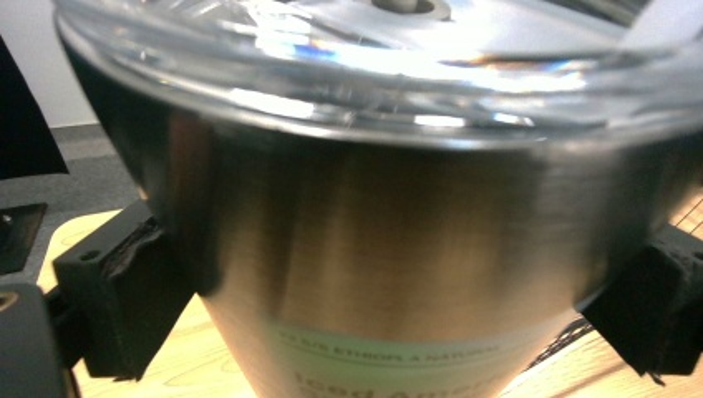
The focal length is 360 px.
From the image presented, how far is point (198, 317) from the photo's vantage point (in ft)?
0.975

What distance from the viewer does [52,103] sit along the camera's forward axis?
4.644ft

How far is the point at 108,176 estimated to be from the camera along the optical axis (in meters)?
1.372

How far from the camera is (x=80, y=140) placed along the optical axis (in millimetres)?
1536

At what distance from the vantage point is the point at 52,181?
1.327m

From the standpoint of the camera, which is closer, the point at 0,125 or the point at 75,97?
the point at 0,125

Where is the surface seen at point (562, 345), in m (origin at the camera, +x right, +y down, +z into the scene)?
(0.178, 0.124, 0.301)

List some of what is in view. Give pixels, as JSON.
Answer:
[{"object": "steel tumbler", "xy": [390, 249]}]

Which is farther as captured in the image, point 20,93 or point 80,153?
point 80,153

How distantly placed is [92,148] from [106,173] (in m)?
0.213

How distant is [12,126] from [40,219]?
0.360m

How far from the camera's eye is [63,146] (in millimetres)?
1494

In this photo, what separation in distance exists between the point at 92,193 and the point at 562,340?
1.501 metres

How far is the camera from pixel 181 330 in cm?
28.9

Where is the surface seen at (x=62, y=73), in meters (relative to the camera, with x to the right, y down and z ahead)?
(-1.108, -0.481, 1.366)

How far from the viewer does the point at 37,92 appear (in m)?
1.368

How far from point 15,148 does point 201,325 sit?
3.550 ft
